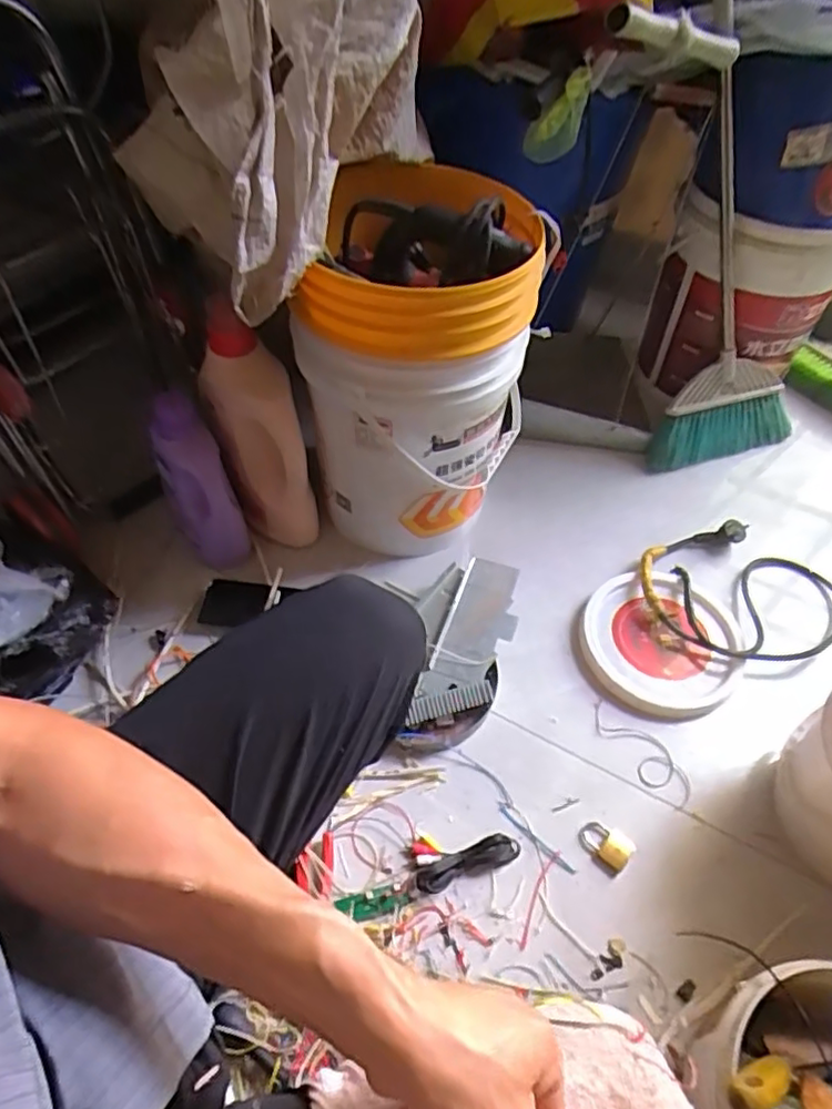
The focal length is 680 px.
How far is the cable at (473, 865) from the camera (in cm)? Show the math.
Edge pixels: (415, 884), (518, 842)
Real size ≈ 12.8 cm
Size in pixels = √((518 − 415)² + (884 − 842)²) = 111 px
Depth = focal length × real size / size in pixels = 680 × 12.8 / 111 = 78.4 cm
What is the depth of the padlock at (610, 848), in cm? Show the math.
Edge pixels: (583, 826), (627, 864)
Real size ≈ 6.9 cm
Size in pixels = √((627 − 583)² + (864 − 826)²) = 58 px
Depth = focal length × real size / size in pixels = 680 × 6.9 / 58 = 80.9 cm
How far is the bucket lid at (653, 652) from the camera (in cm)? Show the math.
Edge pixels: (574, 639), (741, 639)
Real size ≈ 24.0 cm
Size in pixels = 741 − 574 = 167 px
Depth = focal length × real size / size in pixels = 680 × 24.0 / 167 = 97.7 cm
